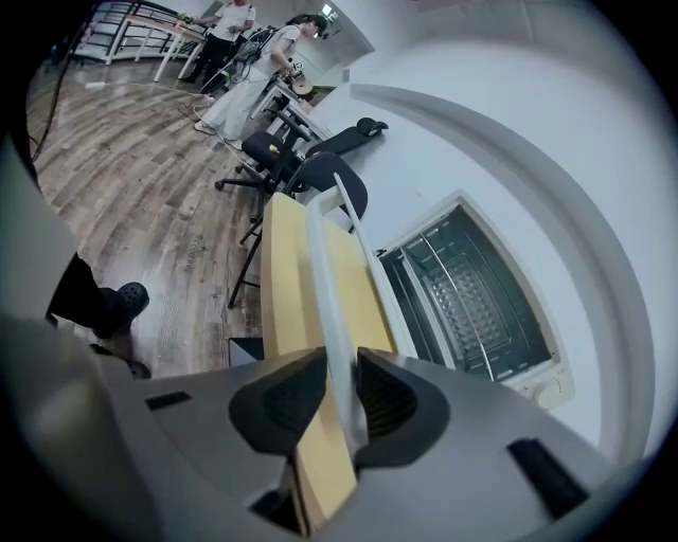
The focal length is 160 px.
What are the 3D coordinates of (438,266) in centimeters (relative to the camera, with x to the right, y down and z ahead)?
(30.5, -1.5, 47.1)

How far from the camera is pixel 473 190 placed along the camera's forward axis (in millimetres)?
565

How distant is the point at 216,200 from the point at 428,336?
1387 mm

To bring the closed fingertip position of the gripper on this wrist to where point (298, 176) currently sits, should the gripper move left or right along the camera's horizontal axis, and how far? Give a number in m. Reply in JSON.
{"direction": "left", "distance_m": 0.185}

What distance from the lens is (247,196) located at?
1.153m

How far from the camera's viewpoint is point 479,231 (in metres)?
0.246

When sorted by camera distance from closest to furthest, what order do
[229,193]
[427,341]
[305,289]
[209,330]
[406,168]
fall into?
[305,289] < [427,341] < [209,330] < [406,168] < [229,193]

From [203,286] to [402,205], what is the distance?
1.105 meters

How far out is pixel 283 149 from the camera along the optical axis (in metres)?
0.798

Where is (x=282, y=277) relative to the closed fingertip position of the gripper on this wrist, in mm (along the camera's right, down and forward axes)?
(-63, -45, 71)

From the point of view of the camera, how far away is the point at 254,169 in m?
1.137

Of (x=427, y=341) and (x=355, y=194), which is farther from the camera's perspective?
(x=355, y=194)

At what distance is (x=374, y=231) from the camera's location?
0.869 metres

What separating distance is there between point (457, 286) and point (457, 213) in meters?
0.256

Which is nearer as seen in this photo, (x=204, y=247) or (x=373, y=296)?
(x=373, y=296)

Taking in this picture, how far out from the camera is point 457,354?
357 millimetres

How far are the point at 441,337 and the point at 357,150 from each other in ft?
4.667

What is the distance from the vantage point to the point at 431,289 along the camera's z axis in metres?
0.477

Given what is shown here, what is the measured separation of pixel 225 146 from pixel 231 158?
234 mm

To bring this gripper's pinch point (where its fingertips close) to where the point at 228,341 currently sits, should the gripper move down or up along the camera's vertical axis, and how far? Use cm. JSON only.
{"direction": "down", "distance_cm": 28.1}

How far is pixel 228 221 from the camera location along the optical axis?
924 millimetres

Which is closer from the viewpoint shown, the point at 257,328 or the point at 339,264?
the point at 339,264

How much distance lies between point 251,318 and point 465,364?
925 mm

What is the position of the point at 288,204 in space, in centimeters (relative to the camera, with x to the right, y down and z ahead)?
(-9.6, -11.7, 26.2)

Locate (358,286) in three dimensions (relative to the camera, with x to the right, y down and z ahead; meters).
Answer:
(0.030, 0.030, 0.305)

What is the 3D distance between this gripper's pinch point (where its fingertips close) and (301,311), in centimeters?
7.8

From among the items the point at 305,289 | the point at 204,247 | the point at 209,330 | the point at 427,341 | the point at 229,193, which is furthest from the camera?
the point at 229,193
